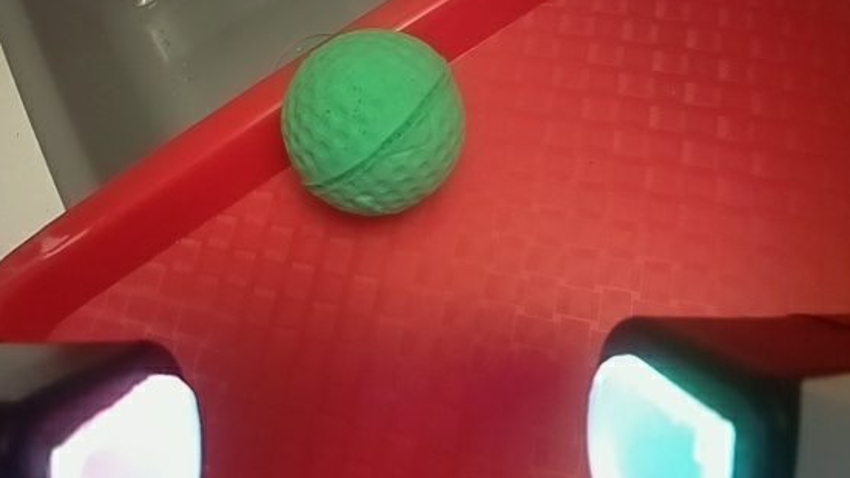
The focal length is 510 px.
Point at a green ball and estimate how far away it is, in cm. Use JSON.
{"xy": [372, 108], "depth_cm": 10.5}
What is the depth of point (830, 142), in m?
0.121
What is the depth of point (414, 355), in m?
0.122
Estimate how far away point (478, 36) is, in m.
0.143
